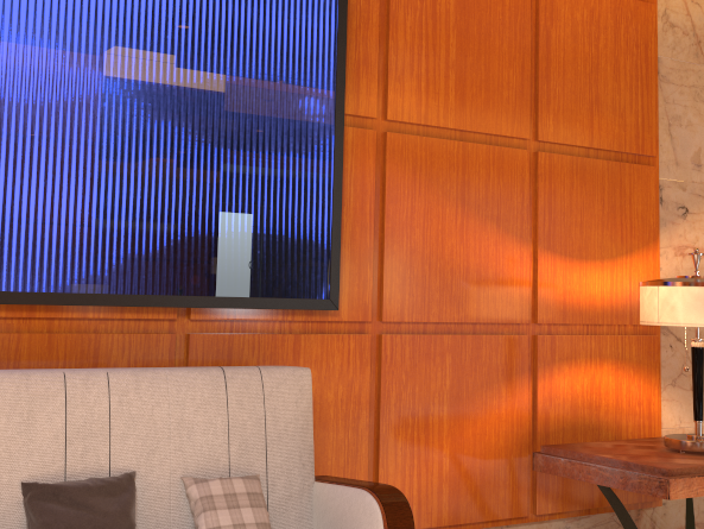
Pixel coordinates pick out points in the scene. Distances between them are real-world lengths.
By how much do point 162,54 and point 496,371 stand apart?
1907 mm

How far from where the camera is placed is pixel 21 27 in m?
3.38

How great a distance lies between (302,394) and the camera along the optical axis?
3.65m

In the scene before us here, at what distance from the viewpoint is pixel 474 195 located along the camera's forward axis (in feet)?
14.4

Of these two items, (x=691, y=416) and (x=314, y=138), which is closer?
(x=314, y=138)

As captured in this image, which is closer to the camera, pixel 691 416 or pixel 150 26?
pixel 150 26

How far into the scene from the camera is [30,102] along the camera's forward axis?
3.39 m

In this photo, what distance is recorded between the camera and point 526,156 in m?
4.55

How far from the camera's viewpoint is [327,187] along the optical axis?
13.0 ft

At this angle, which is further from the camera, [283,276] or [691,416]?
[691,416]

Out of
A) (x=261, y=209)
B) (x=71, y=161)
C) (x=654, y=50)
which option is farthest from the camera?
(x=654, y=50)

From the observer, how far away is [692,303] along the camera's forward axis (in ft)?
13.2

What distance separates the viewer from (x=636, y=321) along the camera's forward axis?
488 centimetres

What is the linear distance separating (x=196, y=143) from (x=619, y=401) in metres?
2.33

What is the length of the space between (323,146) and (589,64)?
153 cm

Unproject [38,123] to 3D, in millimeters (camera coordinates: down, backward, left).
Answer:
(-457, -3406, 1011)

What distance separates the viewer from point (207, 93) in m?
3.71

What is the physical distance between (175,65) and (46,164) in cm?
57

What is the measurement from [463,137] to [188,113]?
4.17 feet

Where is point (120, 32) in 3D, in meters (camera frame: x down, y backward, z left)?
(-0.79, -3.55, 0.79)

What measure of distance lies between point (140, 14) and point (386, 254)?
4.33 ft

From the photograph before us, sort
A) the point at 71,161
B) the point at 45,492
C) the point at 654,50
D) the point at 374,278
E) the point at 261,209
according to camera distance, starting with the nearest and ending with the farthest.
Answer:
the point at 45,492, the point at 71,161, the point at 261,209, the point at 374,278, the point at 654,50

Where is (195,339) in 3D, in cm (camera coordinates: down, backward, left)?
(26, -374, 55)
